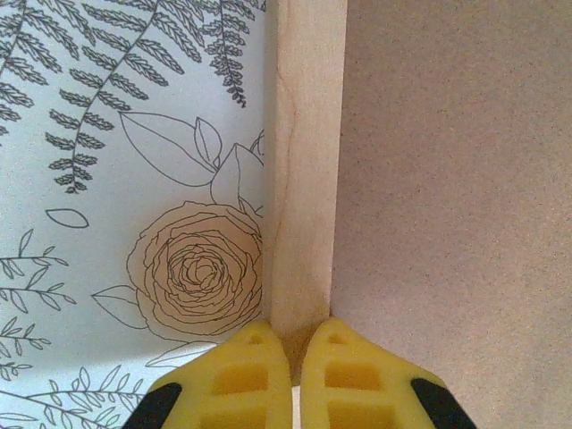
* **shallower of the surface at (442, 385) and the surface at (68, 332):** the surface at (442, 385)
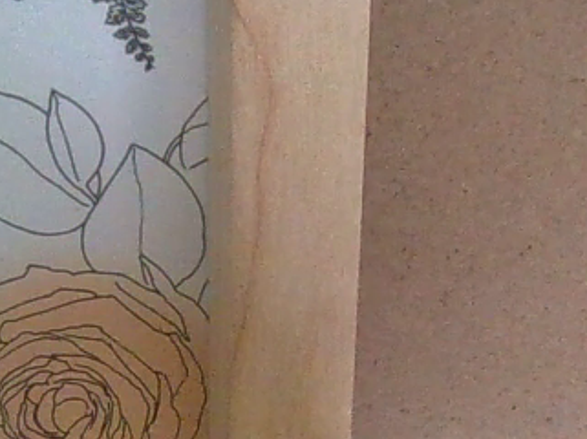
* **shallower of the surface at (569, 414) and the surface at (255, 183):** the surface at (255, 183)
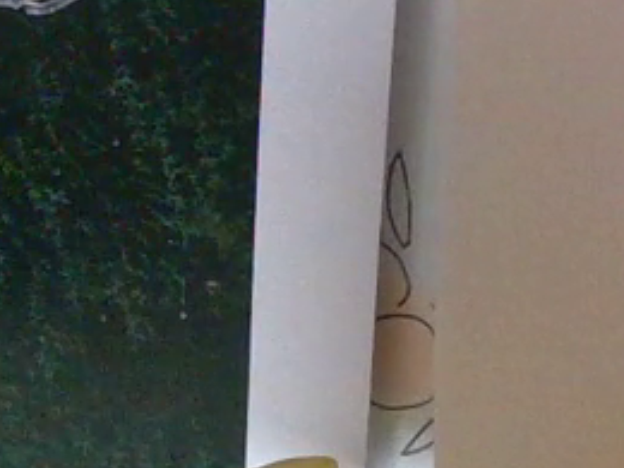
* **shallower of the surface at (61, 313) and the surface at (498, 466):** the surface at (498, 466)
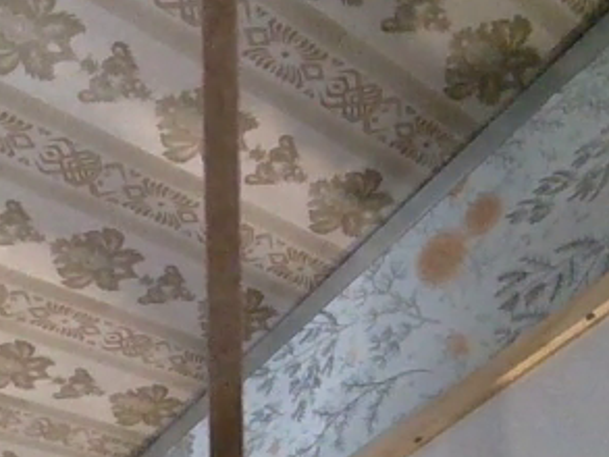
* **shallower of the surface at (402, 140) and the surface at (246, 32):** the surface at (246, 32)
